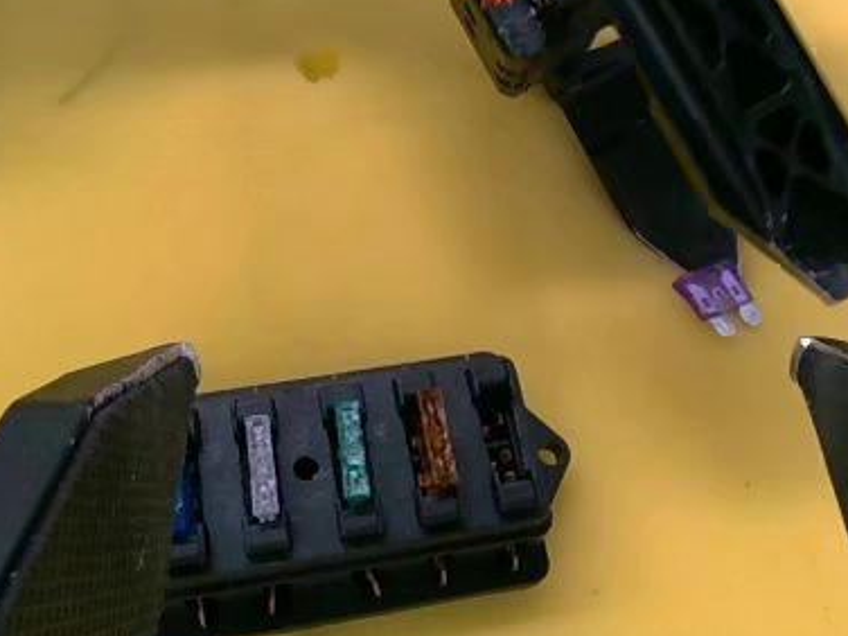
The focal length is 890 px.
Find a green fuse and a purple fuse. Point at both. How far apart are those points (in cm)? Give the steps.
Green fuse: at (357, 492), depth ≈ 15.9 cm
Purple fuse: at (713, 289), depth ≈ 21.7 cm
Difference in the image plane ≈ 9.2 cm
Depth difference = 21.7 - 15.9 = 5.8 cm
Distance = √(difference in the image plane² + depth difference²) = √(9.2² + 5.8²) = 10.9 cm
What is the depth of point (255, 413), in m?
0.167
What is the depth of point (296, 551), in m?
0.159
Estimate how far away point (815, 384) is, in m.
0.101
